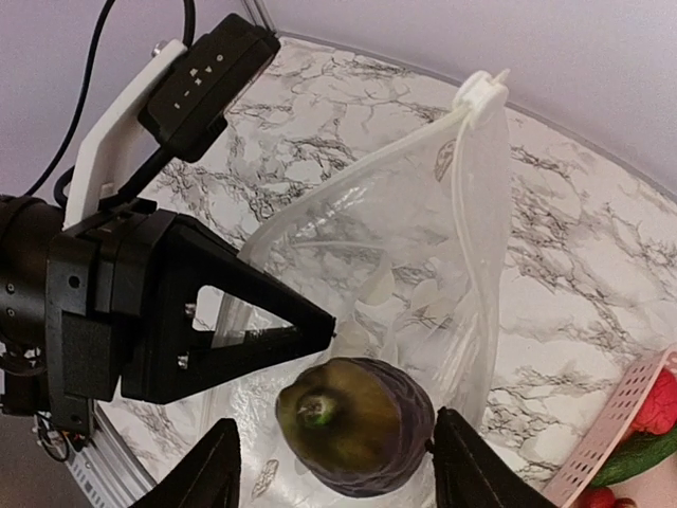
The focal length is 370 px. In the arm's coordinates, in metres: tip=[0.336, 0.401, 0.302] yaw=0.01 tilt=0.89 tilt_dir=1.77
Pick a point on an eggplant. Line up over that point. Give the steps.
Eggplant: pixel (355, 418)
Spot straight below the gripper: (333, 436)
Offset right in the image ≈ 0.008 m
Offset up in the image ≈ 0.005 m
Image right, in the arm's axes = (cos(yaw), sin(yaw)) = (cos(0.01), sin(0.01)) = (1.000, 0.010)
Image up, in the arm's axes = (-sin(yaw), cos(yaw)) = (-0.010, 1.000)
Move = offset right × image right + offset up × image up = 0.008 × (1.000, 0.010) + 0.005 × (-0.010, 1.000) = (0.008, 0.005) m
Goal = tip + move = (0.336, 0.401) + (0.008, 0.005) = (0.344, 0.406) m
Length of the move = √(0.008² + 0.005²) = 0.009 m
Lined up before the move (within 0.02 m)? 0.009 < 0.02, so yes
